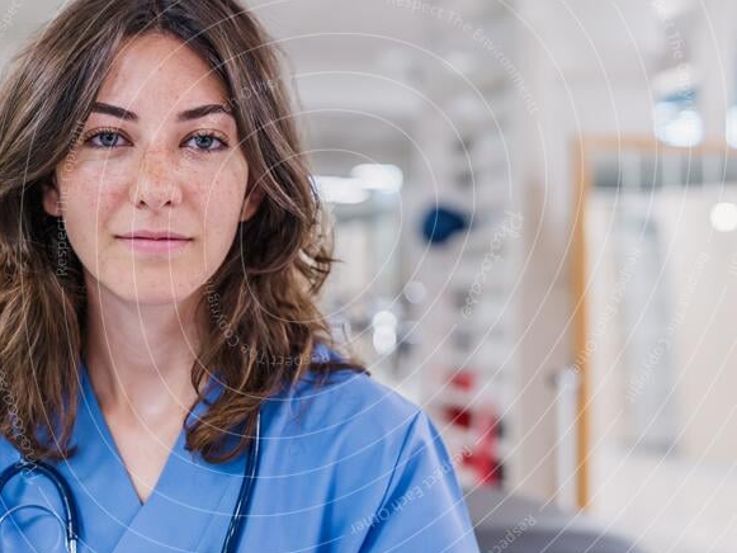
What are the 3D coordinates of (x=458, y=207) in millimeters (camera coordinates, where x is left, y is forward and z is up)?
(-130, 1248, 100)

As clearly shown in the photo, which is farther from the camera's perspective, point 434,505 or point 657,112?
point 657,112

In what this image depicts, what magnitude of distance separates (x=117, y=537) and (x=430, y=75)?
68 cm

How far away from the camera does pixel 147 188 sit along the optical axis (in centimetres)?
60

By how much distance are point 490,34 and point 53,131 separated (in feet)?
2.08

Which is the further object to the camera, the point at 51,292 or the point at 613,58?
the point at 613,58

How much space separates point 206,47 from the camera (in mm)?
597

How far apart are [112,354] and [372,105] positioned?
376 mm

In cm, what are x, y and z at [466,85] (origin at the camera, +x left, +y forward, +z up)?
(-13, 115, 26)

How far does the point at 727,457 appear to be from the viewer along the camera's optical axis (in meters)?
1.63

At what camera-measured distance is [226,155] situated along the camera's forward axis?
61 centimetres

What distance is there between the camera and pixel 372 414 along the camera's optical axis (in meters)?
0.64

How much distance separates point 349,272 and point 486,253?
2.07 ft

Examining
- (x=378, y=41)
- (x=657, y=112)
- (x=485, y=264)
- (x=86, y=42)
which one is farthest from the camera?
(x=485, y=264)

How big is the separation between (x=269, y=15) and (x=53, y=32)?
0.57 feet

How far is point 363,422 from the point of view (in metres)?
0.64

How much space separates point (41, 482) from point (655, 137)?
0.73 meters

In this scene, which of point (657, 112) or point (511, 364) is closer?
point (657, 112)

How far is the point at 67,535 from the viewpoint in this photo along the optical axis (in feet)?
2.02

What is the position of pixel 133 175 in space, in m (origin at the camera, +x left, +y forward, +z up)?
(0.17, 0.60, 0.07)

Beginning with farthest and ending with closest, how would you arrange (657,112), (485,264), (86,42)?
(485,264) → (657,112) → (86,42)

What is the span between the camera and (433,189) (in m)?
1.11

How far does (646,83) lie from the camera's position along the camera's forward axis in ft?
3.33
